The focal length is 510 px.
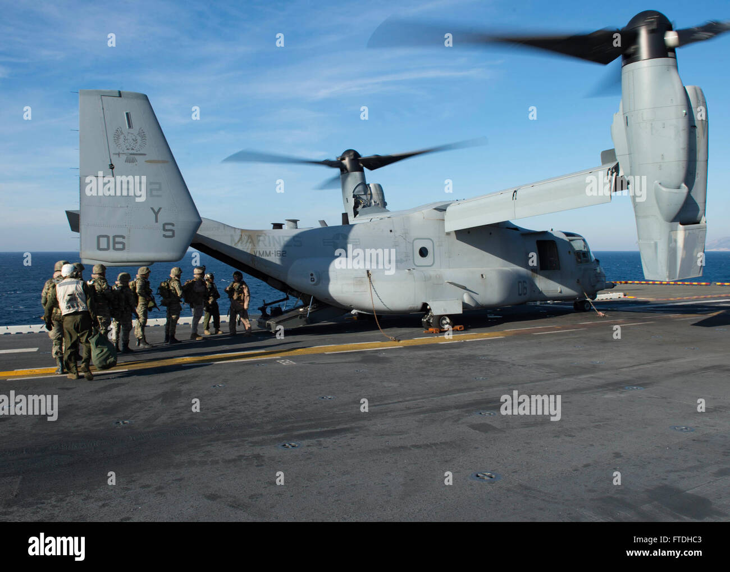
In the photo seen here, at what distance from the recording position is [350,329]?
16734 mm

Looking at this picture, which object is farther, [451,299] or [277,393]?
[451,299]

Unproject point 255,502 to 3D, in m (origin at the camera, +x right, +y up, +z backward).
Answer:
(-1.01, -2.00, -4.72)

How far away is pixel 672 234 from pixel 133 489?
452 inches

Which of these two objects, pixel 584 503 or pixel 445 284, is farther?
pixel 445 284

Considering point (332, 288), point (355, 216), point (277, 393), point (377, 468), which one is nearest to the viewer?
point (377, 468)

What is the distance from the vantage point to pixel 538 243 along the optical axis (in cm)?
1825

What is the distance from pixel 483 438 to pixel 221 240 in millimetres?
10444

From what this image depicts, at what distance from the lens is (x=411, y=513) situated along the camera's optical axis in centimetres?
450

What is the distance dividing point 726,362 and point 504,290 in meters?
7.09

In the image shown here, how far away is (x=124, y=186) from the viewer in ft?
37.8

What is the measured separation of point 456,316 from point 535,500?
51.5 ft

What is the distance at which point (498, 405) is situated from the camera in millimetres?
7773

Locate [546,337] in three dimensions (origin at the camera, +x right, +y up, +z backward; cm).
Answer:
(501, -143, -1408)

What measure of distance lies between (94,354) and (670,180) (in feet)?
40.0

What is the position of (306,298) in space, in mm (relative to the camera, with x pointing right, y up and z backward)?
(-1832, -381, -16109)

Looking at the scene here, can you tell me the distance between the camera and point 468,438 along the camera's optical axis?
640cm

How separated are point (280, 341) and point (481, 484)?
32.5 feet

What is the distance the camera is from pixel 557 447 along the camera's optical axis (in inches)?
238

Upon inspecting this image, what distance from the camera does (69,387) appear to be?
919 centimetres

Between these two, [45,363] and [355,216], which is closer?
[45,363]

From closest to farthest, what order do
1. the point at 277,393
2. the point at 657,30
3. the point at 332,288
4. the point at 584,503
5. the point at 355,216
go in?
the point at 584,503
the point at 277,393
the point at 657,30
the point at 332,288
the point at 355,216

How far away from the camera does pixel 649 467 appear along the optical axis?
213 inches
